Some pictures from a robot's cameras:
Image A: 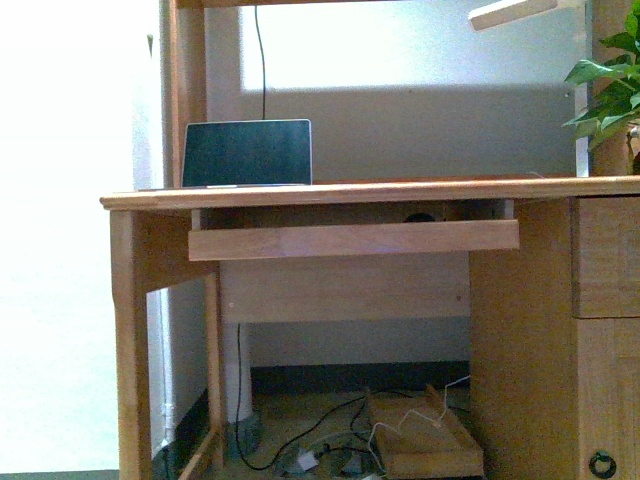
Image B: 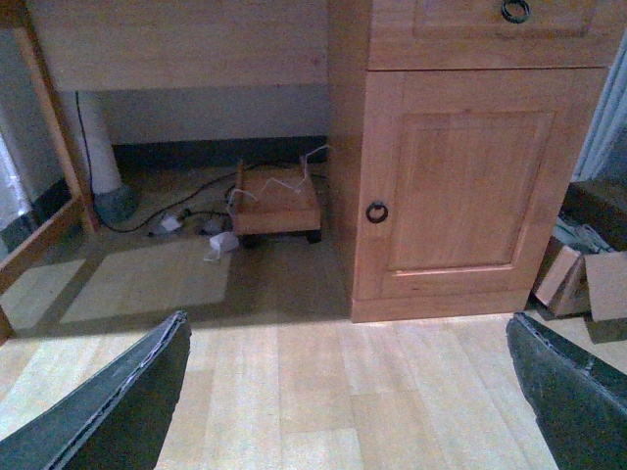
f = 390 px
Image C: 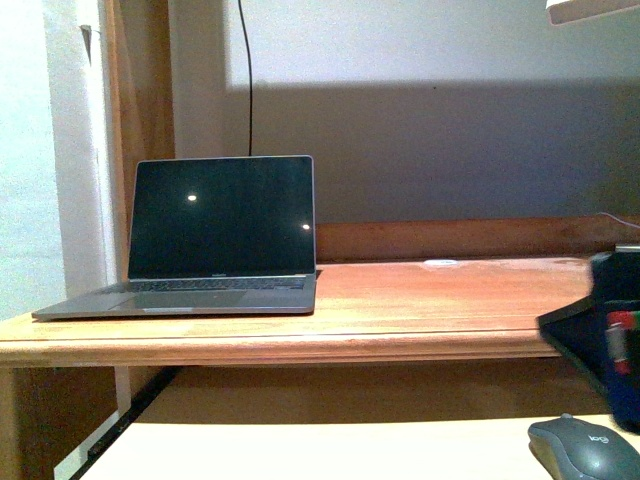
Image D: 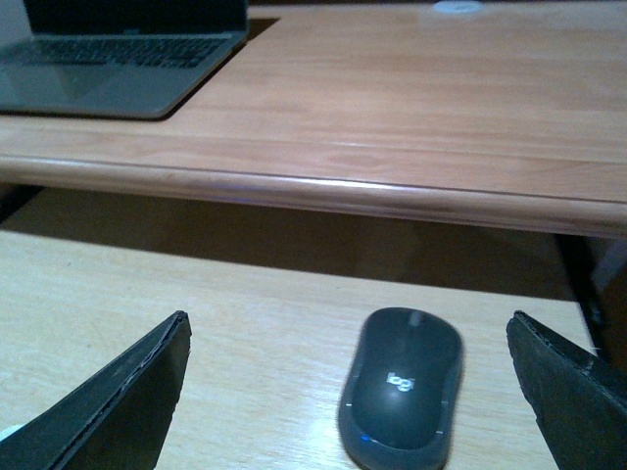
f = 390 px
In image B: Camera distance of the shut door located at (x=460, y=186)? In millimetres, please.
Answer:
roughly 722 mm
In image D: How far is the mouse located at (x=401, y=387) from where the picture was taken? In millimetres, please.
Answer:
roughly 196 mm
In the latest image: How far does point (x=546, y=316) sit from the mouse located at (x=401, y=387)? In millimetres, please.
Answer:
roughly 132 mm
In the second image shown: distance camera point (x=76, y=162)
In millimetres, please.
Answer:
roughly 1152 mm
